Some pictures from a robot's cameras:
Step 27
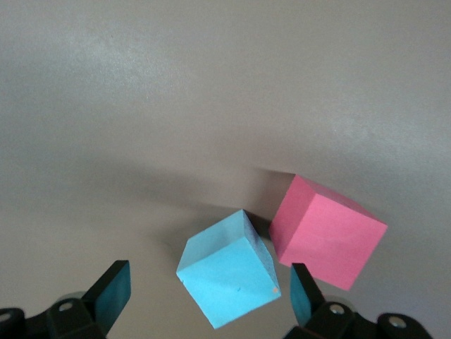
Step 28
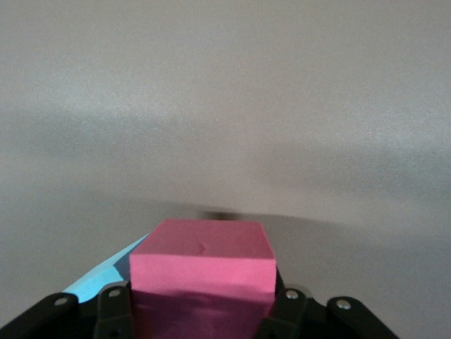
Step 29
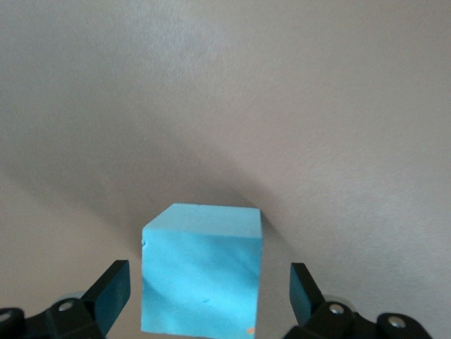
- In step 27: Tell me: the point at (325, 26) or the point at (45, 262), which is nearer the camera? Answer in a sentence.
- The point at (325, 26) is the nearer one.
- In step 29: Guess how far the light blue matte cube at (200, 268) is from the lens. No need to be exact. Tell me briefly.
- Around 0.14 m.
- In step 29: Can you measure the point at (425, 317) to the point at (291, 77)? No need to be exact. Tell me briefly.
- Approximately 0.19 m.
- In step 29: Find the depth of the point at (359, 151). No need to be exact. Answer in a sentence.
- Its depth is about 0.18 m.
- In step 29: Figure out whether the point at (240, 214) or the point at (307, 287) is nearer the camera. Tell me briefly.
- The point at (307, 287), it seems.
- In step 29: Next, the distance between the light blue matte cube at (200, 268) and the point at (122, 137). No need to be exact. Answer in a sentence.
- That's roughly 0.11 m.
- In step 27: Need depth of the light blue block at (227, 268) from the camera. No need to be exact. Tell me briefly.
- 0.21 m or so.
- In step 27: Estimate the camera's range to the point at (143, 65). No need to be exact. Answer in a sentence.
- The depth is 0.23 m.
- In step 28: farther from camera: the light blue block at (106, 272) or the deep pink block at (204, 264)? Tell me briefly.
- the light blue block
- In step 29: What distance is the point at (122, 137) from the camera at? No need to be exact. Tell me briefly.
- About 0.19 m from the camera.
